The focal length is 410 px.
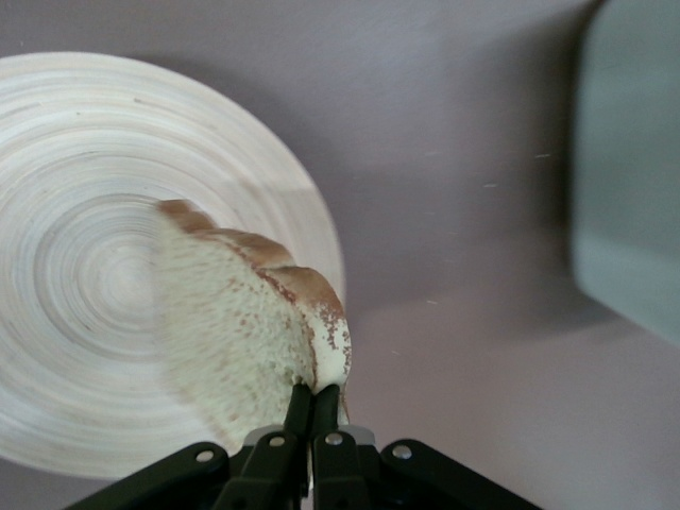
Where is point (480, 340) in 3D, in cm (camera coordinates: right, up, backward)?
(12.8, -7.8, -37.9)

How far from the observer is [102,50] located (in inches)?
10.36

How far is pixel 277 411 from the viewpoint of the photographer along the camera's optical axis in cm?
16.4

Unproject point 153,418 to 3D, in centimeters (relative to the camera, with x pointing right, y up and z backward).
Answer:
(-15.2, -13.0, -32.9)

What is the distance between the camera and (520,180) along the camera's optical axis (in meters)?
0.33

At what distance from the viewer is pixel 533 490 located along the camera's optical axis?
460 millimetres

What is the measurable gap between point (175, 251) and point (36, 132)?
6.02 inches

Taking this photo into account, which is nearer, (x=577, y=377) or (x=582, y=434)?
(x=577, y=377)

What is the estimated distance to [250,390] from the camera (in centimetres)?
16.9

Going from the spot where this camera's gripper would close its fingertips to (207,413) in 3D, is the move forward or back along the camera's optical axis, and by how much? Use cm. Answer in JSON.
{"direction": "forward", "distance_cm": 2.2}

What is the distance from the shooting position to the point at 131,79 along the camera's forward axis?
0.24 meters

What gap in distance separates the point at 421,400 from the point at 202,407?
258mm

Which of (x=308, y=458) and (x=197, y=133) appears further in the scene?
(x=197, y=133)

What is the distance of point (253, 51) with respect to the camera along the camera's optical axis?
27.4 cm

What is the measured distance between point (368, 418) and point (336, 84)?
0.965 ft

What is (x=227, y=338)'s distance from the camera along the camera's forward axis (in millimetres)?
169

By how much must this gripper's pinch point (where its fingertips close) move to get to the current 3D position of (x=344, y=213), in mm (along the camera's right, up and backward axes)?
(13, 94, -155)

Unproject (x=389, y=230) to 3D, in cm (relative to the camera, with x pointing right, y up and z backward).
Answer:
(3.7, 2.1, -32.9)

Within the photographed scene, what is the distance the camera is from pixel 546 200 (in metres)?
0.34

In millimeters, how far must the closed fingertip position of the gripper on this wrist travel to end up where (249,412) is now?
30

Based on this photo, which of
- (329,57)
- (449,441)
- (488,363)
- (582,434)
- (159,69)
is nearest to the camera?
(159,69)

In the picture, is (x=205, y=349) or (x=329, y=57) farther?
(x=329, y=57)

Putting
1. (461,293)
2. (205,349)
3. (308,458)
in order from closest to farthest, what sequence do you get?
(308,458) < (205,349) < (461,293)

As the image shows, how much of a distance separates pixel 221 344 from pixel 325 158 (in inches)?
6.91

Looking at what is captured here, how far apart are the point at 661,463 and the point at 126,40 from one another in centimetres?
67.6

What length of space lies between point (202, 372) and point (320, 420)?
0.07m

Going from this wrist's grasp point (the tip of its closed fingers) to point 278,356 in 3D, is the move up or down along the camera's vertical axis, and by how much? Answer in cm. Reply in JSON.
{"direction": "up", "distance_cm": 2.2}
